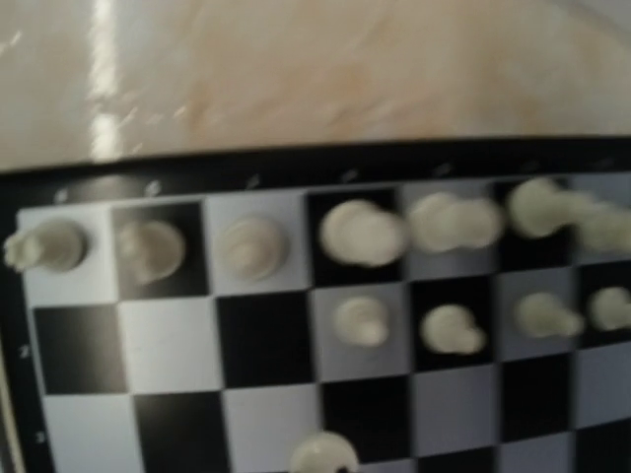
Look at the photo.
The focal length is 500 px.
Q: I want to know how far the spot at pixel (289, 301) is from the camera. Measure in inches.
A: 6.3 inches
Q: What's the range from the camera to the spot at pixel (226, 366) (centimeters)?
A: 16.0 centimeters
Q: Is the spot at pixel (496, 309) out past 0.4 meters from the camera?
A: Nope
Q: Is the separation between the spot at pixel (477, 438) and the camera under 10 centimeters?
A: Nope
